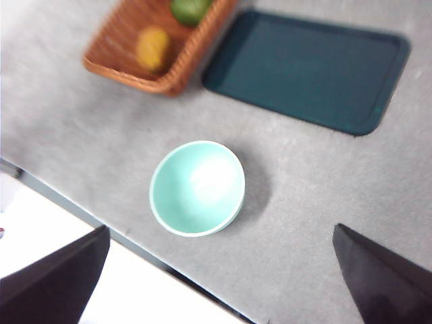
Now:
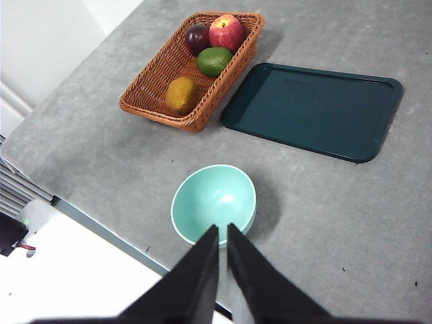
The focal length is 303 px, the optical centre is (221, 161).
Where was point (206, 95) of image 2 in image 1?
[184, 52]
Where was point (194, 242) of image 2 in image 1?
[176, 231]
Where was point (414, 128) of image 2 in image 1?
[420, 95]
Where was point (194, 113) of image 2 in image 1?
[170, 75]
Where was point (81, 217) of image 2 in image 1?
[52, 195]
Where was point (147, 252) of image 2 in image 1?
[128, 234]
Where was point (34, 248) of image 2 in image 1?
[3, 229]
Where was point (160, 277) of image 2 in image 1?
[143, 261]
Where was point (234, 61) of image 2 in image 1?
[216, 7]
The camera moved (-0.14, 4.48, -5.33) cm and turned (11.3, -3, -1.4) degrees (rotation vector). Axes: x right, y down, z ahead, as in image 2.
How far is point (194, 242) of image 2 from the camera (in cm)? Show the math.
Same point in image 1: (176, 231)
Lens distortion: small
With the camera's turn undone = (176, 231) rotated by (-11.3, 3, 1.4) degrees = (187, 296)
Parallax in y = 296 − 242 = 54 px
Pixels from centre = 296 − 161 = 135 px
Depth = (focal length × move down − pixels from centre × move ahead) ÷ parallax = (303 × 4.48 − 135 × (-5.33)) ÷ 54 = (1357.44 − (-719.55)) ÷ 54 = 2076.99 ÷ 54 = 38.5 cm
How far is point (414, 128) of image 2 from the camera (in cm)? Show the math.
Same point in image 1: (420, 95)
Lens distortion: small
With the camera's turn undone = (420, 95) rotated by (-11.3, 3, 1.4) degrees = (440, 160)
Parallax in y = 160 − 128 = 32 px
Pixels from centre = 160 − 161 = -1 px
Depth = (focal length × move down − pixels from centre × move ahead) ÷ parallax = (303 × 4.48 − (-1) × (-5.33)) ÷ 32 = (1357.44 − 5.33) ÷ 32 = 1352.11 ÷ 32 = 42.3 cm
